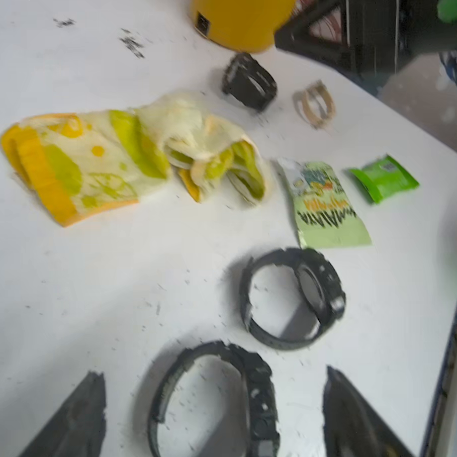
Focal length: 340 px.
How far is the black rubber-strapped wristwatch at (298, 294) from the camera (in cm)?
25.5
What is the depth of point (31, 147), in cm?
29.6
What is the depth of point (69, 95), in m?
0.38
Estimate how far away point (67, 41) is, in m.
0.44
